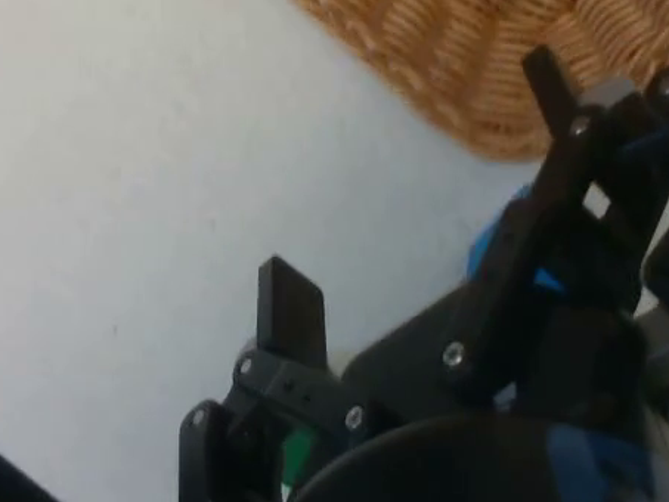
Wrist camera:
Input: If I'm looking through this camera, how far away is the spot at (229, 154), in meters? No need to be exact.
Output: I'd estimate 0.45 m.
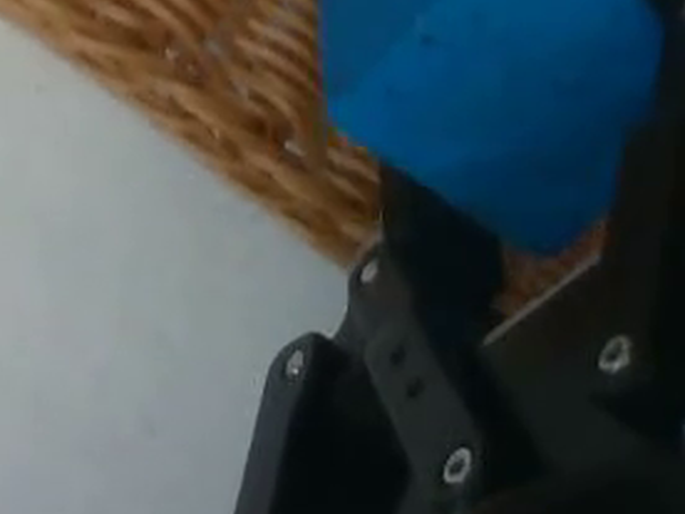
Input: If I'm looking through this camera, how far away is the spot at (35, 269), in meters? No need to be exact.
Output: I'd estimate 0.38 m.
